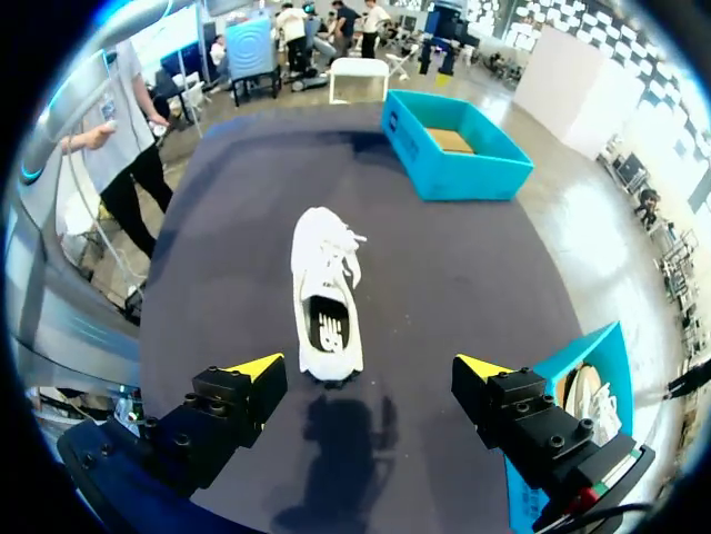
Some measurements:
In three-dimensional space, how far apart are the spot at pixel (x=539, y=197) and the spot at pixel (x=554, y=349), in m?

Somewhere around 2.270 meters.

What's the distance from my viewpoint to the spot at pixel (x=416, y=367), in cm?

Close to 33.9 centimeters.

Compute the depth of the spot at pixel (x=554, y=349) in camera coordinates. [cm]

37.2 centimeters from the camera.

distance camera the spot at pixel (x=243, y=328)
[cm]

33.4 centimeters or so.

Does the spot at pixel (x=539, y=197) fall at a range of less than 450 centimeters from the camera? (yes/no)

Yes.

